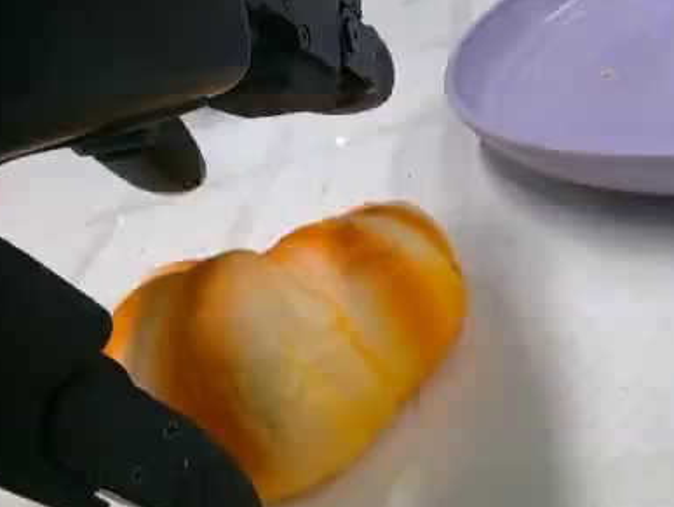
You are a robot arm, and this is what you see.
The spot at [276, 365] is how far from the camera? A rough figure will do.
~6 inches
Now determine: the plate seen at [638, 103] or the spot at [608, 215], which is farther from the camera?
The plate seen at [638, 103]
From this vantage point, how far off is the spot at [647, 135]? A rough figure will do.
~9 inches
From the camera, how far is the spot at [479, 178]? A rough figure will do.
~10 inches
Looking at this photo, is the spot at [650, 175] or the spot at [627, 485] farther from where the picture was taken?
The spot at [650, 175]
